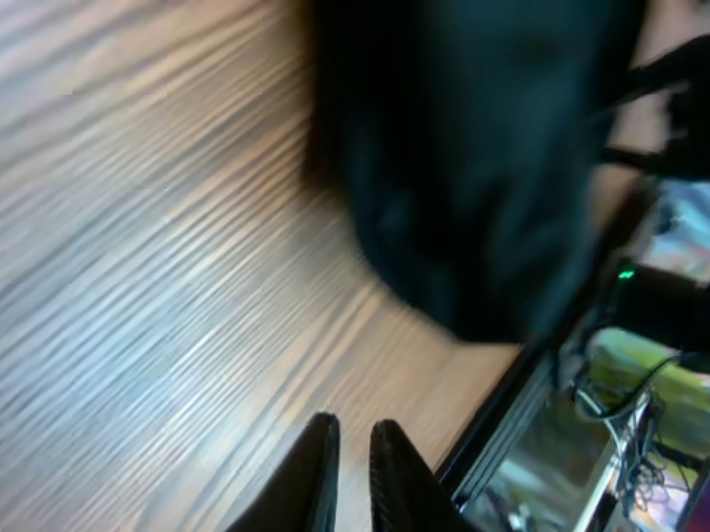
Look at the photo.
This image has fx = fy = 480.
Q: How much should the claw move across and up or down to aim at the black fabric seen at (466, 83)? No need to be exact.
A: 4 cm right and 6 cm up, then it's aligned.
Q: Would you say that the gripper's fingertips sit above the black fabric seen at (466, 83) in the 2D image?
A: No.
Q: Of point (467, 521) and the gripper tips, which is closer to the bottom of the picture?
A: Point (467, 521) is closer to the bottom edge than the gripper tips.
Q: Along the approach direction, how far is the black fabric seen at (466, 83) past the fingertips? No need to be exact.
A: 9 cm.
